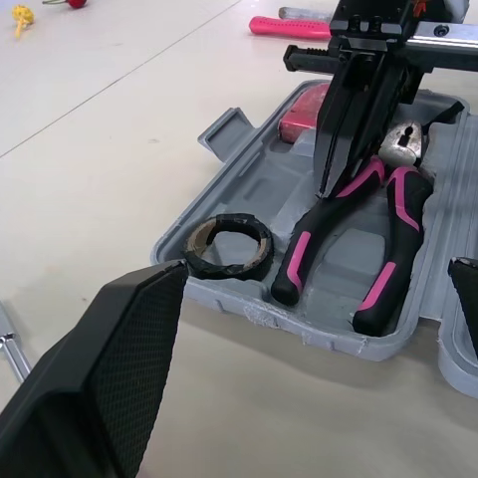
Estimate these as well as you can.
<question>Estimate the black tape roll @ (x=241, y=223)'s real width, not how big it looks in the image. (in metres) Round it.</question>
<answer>Around 0.04 metres</answer>
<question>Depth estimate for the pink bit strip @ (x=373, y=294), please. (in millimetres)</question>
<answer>Around 156 millimetres</answer>
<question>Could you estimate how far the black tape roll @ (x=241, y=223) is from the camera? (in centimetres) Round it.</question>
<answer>Around 19 centimetres</answer>
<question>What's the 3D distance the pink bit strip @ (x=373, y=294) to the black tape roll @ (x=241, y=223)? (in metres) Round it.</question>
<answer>Around 0.07 metres</answer>
